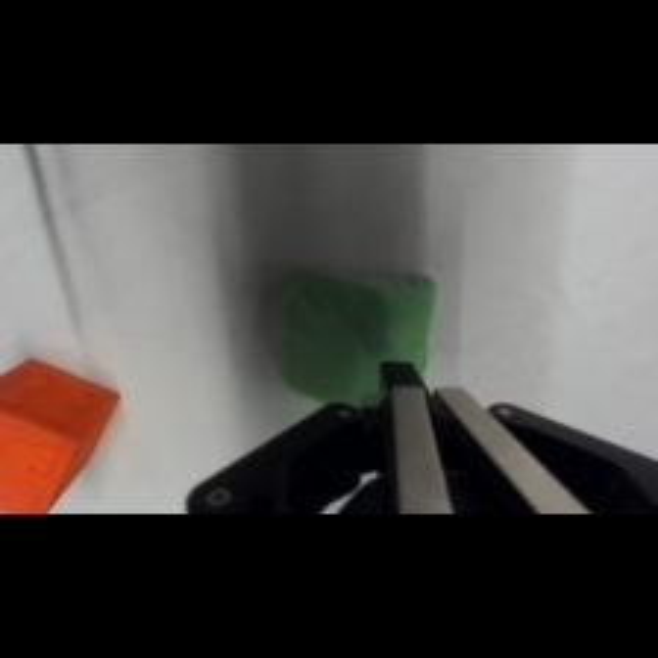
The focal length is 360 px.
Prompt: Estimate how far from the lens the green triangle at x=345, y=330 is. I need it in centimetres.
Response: Looks like 19.4 centimetres.

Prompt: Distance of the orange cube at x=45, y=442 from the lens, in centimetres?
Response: Estimated at 17.7 centimetres.

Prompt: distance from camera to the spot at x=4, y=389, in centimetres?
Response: I'd say 18.3 centimetres.

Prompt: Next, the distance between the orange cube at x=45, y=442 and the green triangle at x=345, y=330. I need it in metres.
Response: They're about 0.161 metres apart.

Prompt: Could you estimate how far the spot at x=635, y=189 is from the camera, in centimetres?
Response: Estimated at 24.1 centimetres.

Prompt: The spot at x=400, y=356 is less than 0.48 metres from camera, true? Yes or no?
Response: yes

